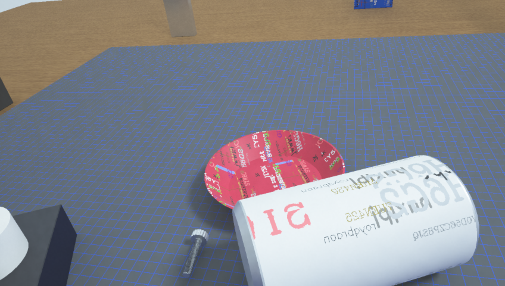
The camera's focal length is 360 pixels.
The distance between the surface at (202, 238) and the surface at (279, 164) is 10.0 centimetres.
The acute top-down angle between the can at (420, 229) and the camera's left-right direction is 14°.
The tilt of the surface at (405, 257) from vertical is 17°.
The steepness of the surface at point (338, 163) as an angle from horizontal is 49°.
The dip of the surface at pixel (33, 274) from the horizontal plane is 0°.
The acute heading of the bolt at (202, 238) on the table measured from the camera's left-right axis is 81°.
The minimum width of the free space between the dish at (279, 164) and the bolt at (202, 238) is 2.2 centimetres.
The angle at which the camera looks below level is 33°.
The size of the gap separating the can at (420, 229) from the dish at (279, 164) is 0.6 centimetres.
